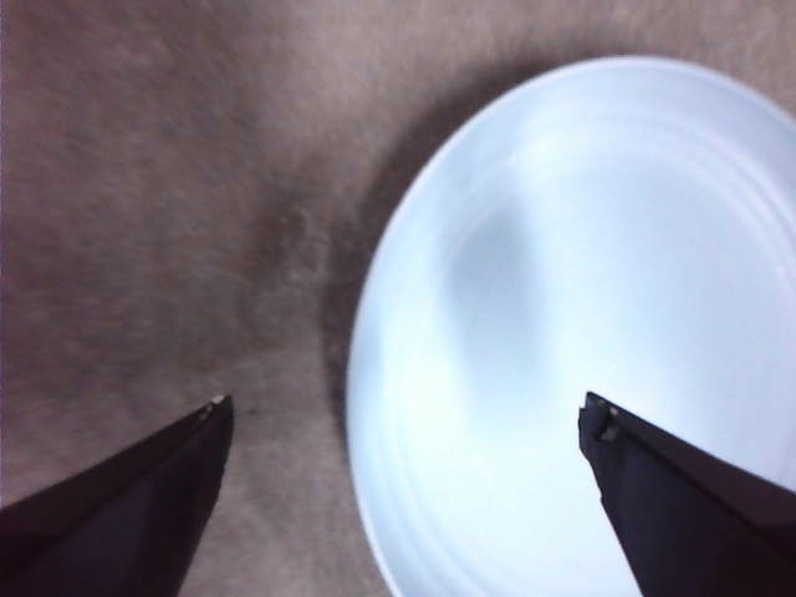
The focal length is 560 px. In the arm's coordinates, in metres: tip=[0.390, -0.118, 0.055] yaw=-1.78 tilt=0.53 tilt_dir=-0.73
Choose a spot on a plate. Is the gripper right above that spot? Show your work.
Plate: pixel (595, 239)
Spot straight below the gripper: (385, 406)
Gap right in the picture ≈ 0.074 m
Gap up in the picture ≈ 0.052 m
Picture right, in the arm's axes = (cos(yaw), sin(yaw)) = (cos(-1.78), sin(-1.78)) = (-0.208, -0.978)
Picture up, in the arm's axes = (-sin(yaw), cos(yaw)) = (0.978, -0.208)
Move = gap right · picture right + gap up · picture up = 0.074 · (-0.208, -0.978) + 0.052 · (0.978, -0.208) = (0.035, -0.083) m
Goal = tip + move = (0.390, -0.118) + (0.035, -0.083) = (0.425, -0.201) m
Distance to move = √(0.035² + (-0.083)²) = 0.090 m
Lined up (within 0.02 m)? 0.090 ≥ 0.02, so no
